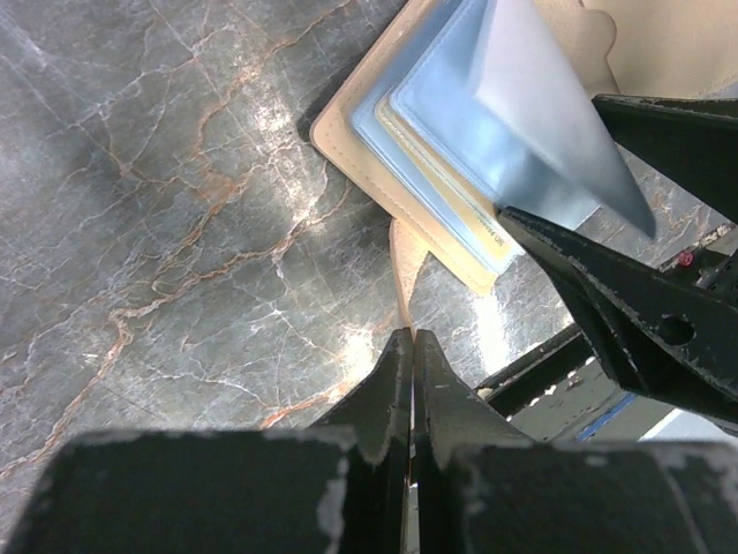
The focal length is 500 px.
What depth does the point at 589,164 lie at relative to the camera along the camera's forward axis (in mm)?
163

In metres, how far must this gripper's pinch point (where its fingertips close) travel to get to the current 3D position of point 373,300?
0.044

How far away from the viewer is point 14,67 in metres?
0.118

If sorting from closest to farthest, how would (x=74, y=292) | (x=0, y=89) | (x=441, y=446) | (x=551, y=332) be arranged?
(x=441, y=446) < (x=0, y=89) < (x=74, y=292) < (x=551, y=332)

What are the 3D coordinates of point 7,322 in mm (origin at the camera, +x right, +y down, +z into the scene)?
(-92, 12, 138)

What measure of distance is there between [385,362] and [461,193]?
3.10 inches

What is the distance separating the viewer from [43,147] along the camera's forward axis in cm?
12.6

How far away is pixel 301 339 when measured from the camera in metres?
0.181

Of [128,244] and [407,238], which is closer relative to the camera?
[128,244]

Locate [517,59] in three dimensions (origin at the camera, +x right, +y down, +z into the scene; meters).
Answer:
(0.045, -0.065, 0.146)

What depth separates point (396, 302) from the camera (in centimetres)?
19.5

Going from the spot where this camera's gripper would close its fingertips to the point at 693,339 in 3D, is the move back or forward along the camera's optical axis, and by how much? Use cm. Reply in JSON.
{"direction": "back", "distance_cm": 3.3}

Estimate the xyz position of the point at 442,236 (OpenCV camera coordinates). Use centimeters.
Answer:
(2.7, -1.5, 18.0)

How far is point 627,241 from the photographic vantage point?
0.252 m

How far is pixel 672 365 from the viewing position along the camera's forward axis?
0.148 m

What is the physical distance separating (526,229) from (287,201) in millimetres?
79

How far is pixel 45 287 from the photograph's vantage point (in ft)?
0.453

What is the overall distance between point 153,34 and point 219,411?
0.383ft

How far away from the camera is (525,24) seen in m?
0.146

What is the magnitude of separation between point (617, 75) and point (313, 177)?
13.4cm

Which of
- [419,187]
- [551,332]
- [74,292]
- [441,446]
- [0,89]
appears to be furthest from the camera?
[551,332]

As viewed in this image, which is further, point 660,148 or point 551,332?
point 551,332

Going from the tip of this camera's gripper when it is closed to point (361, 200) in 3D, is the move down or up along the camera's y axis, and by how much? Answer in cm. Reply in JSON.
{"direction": "up", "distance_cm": 4.5}

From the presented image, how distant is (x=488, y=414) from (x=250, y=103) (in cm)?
10.7

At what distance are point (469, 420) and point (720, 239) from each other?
0.318 m

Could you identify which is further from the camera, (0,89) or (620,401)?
(620,401)

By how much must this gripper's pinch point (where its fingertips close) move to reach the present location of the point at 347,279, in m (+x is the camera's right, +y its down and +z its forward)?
(-0.021, -0.018, 0.032)
